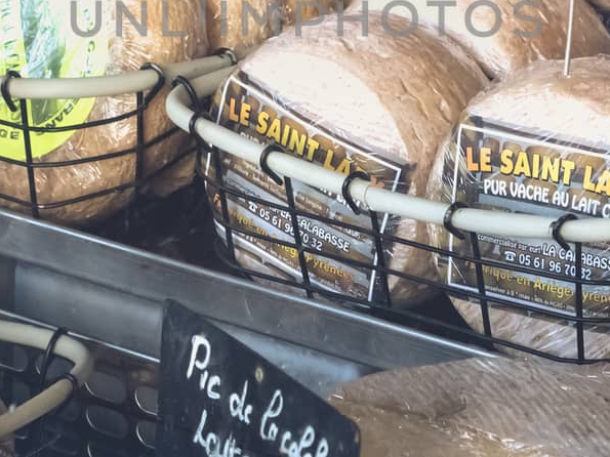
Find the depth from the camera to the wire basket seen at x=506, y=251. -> 884 mm
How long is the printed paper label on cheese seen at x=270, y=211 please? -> 106 mm
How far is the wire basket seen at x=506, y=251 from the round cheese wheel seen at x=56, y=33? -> 233 mm
